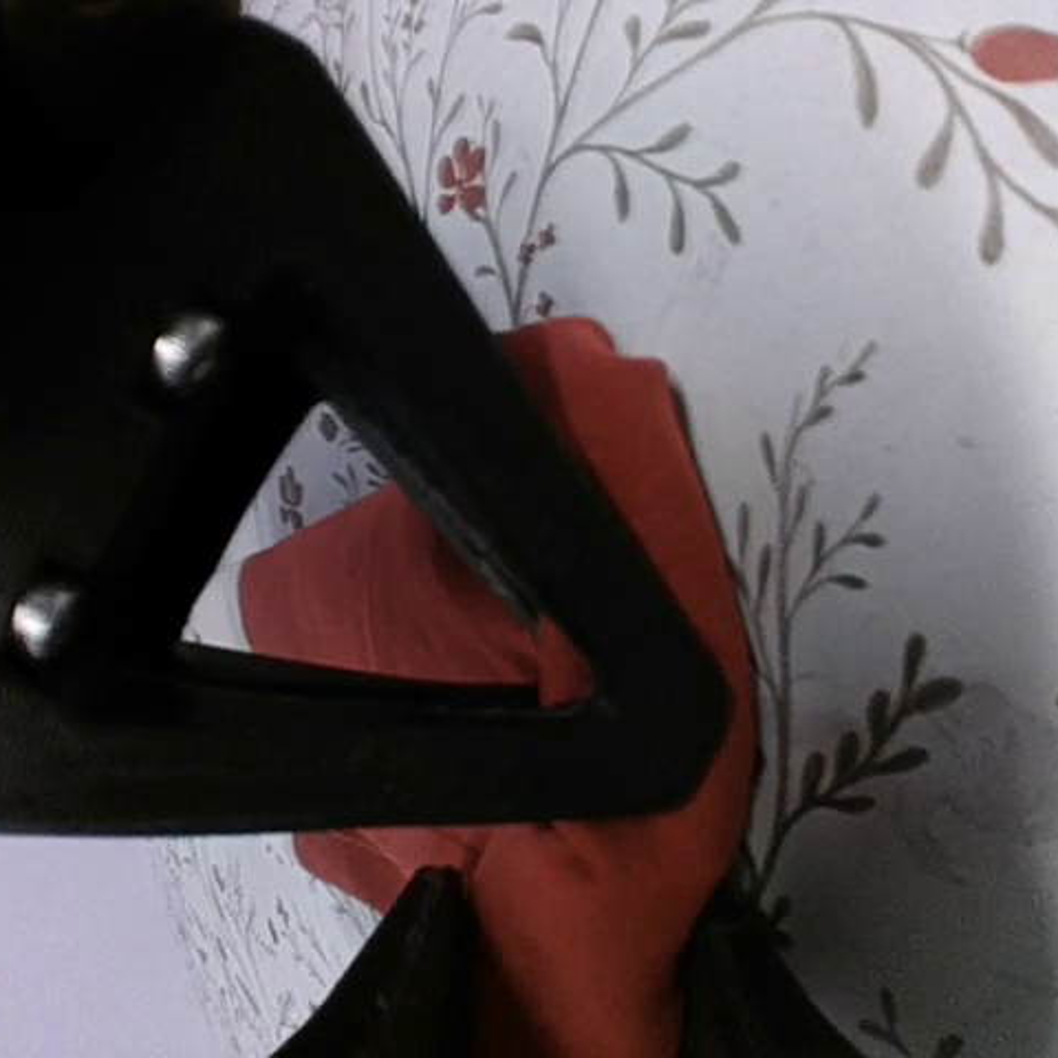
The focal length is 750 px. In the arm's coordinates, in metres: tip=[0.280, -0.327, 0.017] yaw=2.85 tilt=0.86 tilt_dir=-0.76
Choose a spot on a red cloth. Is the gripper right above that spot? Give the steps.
Red cloth: pixel (585, 904)
Going straight down, the gripper lands at: (569, 898)
Offset right in the picture ≈ 0.013 m
Offset up in the picture ≈ 0.011 m
Picture right, in the arm's axes = (cos(yaw), sin(yaw)) = (cos(2.85), sin(2.85)) = (-0.958, 0.287)
Picture up, in the arm's axes = (-sin(yaw), cos(yaw)) = (-0.287, -0.958)
Move = offset right × picture right + offset up × picture up = 0.013 × (-0.958, 0.287) + 0.011 × (-0.287, -0.958) = (-0.016, -0.007) m
Goal = tip + move = (0.280, -0.327) + (-0.016, -0.007) = (0.264, -0.334) m
Length of the move = √((-0.016)² + (-0.007)²) = 0.017 m
Lined up (within 0.02 m)? 0.017 < 0.02, so yes
